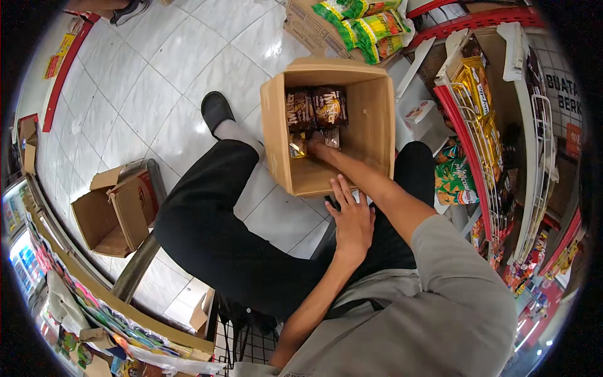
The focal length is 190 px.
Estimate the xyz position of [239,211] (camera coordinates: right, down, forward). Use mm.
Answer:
(-281, 113, 870)

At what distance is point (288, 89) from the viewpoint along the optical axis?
1.941ft

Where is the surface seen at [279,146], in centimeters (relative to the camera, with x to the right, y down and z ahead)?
(-4.5, -9.1, 42.4)

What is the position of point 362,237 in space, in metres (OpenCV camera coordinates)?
(0.121, 0.097, 0.350)

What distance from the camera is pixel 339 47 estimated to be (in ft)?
1.62

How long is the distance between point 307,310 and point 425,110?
789 mm

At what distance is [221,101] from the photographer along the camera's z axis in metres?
0.69

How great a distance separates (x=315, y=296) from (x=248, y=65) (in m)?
0.84

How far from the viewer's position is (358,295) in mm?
384

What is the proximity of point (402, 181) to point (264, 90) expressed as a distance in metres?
0.54

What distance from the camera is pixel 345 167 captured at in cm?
47.3

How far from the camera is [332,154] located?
1.715ft

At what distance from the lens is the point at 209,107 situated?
2.264 feet

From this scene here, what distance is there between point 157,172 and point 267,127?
623mm

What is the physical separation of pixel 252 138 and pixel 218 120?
0.543 ft

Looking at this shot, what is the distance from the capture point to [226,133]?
0.69m

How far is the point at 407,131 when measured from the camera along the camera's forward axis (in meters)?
0.69
